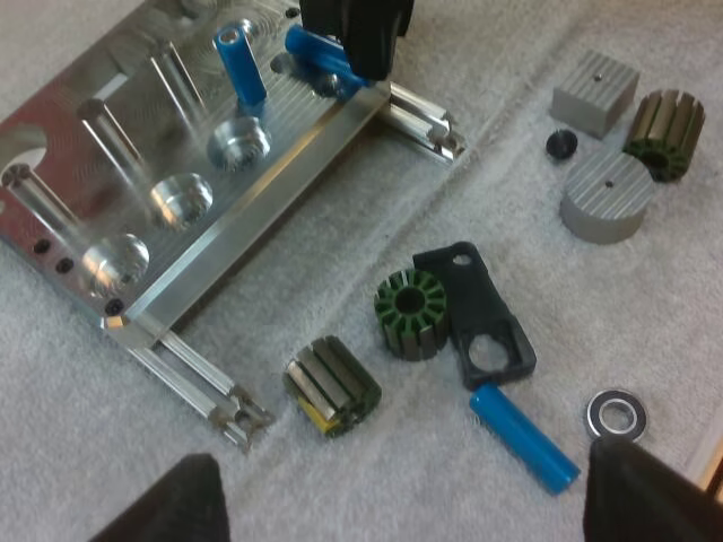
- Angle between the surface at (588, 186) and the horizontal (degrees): 2 deg
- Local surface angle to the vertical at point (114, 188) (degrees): 88 deg
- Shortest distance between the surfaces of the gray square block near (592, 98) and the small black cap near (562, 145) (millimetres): 13 mm
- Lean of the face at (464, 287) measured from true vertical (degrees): 87 deg
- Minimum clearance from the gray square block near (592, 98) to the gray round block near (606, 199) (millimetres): 30 mm
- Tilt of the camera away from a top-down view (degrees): 30 deg
